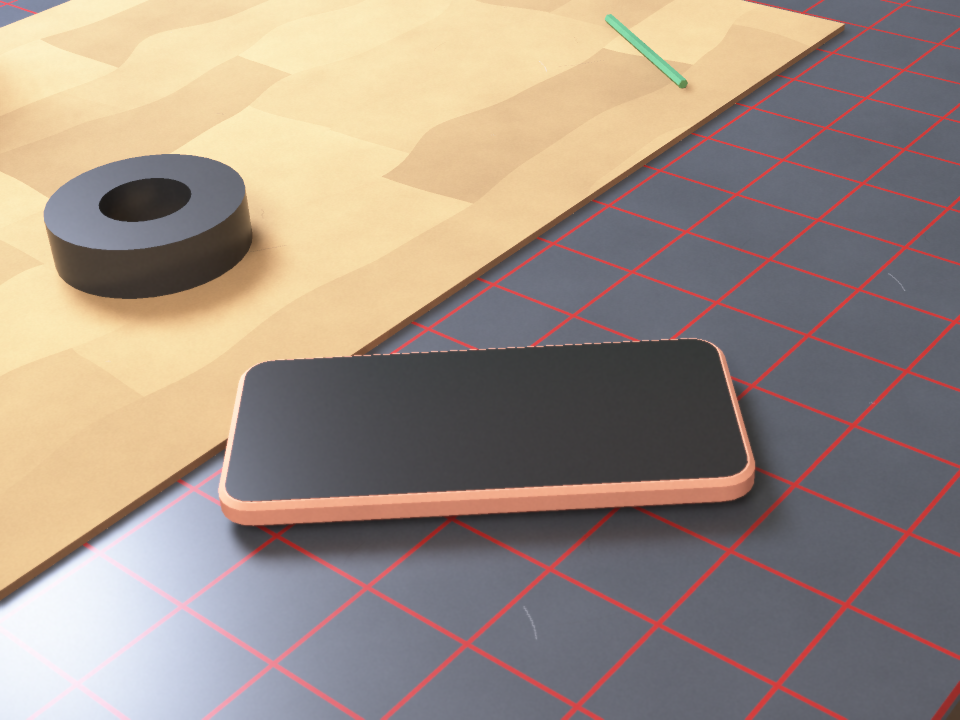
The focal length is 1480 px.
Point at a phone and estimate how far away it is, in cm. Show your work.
Pixel: (484, 433)
Endpoints: (227, 444), (742, 418)
Apparent size = sqrt((742 - 227)^2 + (444 - 418)^2) = 516 px
Actual size ≈ 14.4 cm
Depth = focal length * actual size / apparent size = 1480 * 14.4 / 516 = 41.3 cm
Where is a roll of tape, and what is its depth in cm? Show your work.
Pixel: (152, 245)
Endpoints: (50, 242), (248, 210)
Apparent size = sqrt((248 - 50)^2 + (242 - 210)^2) = 201 px
Actual size ≈ 6.7 cm
Depth = focal length * actual size / apparent size = 1480 * 6.7 / 201 = 49.3 cm
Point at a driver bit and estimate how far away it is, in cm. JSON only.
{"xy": [646, 51], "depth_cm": 64.1}
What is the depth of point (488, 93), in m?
0.622
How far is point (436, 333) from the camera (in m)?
0.478
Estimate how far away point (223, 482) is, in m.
0.403
